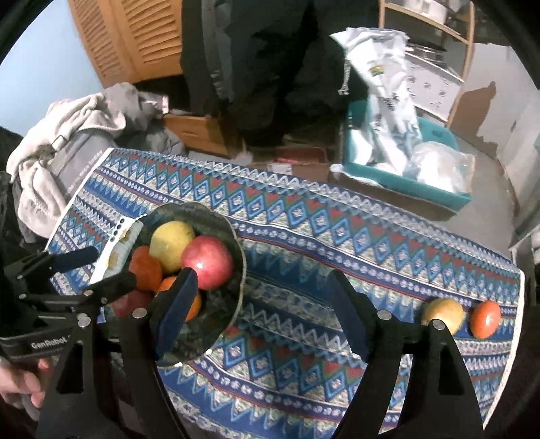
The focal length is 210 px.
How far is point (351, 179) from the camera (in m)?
0.409
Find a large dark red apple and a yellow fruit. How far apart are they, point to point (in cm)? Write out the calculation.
Large dark red apple: pixel (207, 255), depth ≈ 22.9 cm
Yellow fruit: pixel (169, 239), depth ≈ 26.5 cm
Difference across the image ≈ 6.5 cm
Depth difference = 26.5 − 22.9 = 3.6 cm
Straight-line distance = √(difference across the image² + depth difference²) = √(6.5² + 3.6²) = 7.4 cm
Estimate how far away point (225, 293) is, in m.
0.263
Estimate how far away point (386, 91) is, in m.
0.307
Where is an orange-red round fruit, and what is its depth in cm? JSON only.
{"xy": [145, 267], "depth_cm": 22.7}
